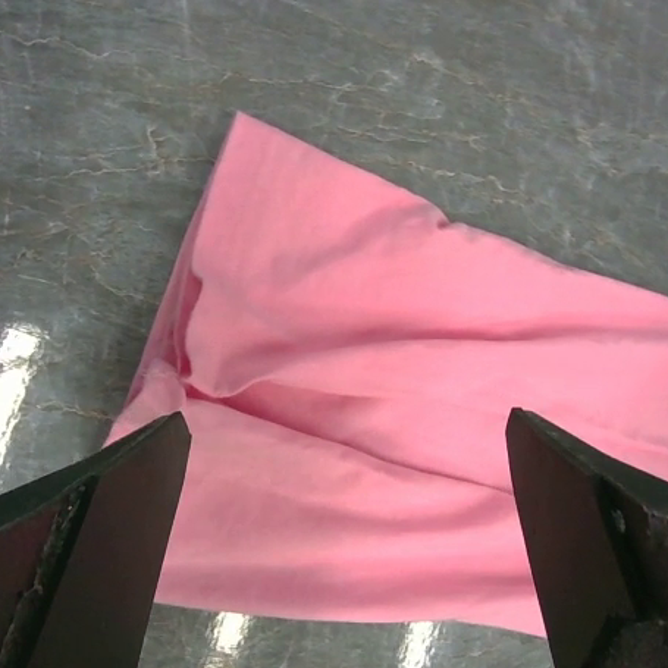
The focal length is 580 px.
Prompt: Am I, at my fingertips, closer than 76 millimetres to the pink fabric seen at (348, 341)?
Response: no

